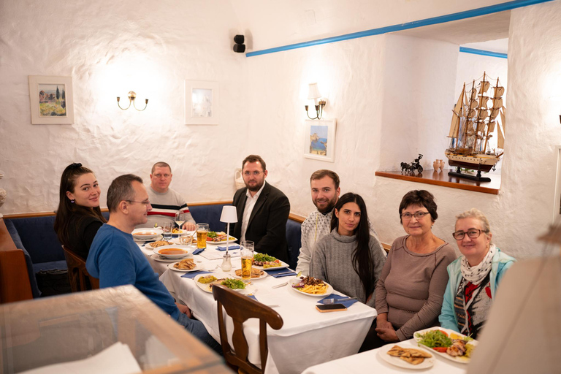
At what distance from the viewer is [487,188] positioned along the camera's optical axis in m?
3.48

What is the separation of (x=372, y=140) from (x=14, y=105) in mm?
3860

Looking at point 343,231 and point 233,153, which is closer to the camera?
point 343,231

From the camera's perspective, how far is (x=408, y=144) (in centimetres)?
457

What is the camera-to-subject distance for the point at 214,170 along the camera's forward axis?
255 inches

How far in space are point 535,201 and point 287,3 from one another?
3.32 meters

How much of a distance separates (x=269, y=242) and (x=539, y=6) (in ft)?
9.30

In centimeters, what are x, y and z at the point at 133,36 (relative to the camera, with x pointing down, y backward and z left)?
(-182, -569, 177)

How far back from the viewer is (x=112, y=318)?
86cm

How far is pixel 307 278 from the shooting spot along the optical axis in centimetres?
296

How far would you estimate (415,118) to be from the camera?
179 inches

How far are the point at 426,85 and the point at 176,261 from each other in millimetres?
2859

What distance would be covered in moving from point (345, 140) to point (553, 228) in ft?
14.7

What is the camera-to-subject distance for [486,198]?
351cm

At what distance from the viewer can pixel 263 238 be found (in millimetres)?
4477

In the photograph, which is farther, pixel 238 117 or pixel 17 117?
pixel 238 117

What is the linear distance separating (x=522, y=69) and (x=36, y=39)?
15.8 feet

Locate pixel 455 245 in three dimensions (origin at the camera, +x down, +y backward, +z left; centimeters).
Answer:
(47, -378, -140)

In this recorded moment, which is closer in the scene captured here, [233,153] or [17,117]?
[17,117]

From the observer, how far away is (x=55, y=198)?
5.50 metres

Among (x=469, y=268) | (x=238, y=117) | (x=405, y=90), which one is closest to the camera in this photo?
(x=469, y=268)

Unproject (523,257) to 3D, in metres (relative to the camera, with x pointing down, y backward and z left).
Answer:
(0.49, -3.30, -1.70)

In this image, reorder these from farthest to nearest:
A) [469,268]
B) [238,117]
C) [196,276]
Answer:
[238,117] → [196,276] → [469,268]
